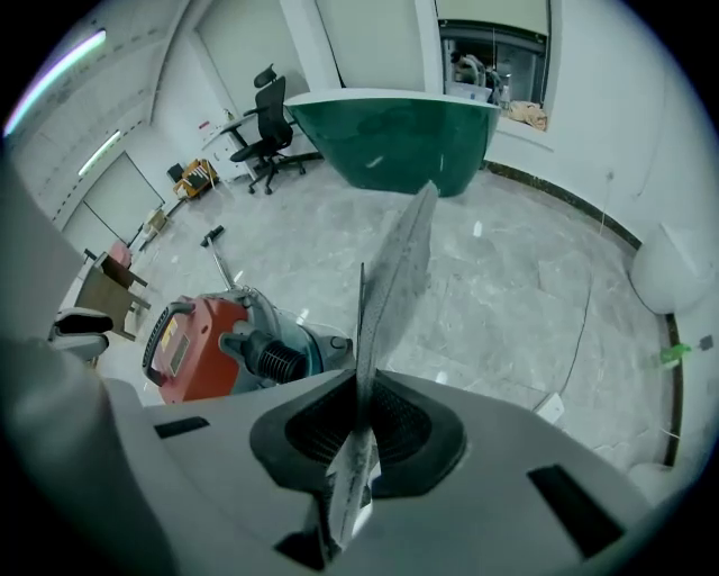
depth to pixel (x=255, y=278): 85.3 centimeters.
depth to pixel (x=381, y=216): 89.0 centimeters.
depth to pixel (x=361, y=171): 93.9 centimeters.
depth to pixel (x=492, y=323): 51.0 centimeters.
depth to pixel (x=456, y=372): 46.5 centimeters.
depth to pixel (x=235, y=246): 107.7 centimeters.
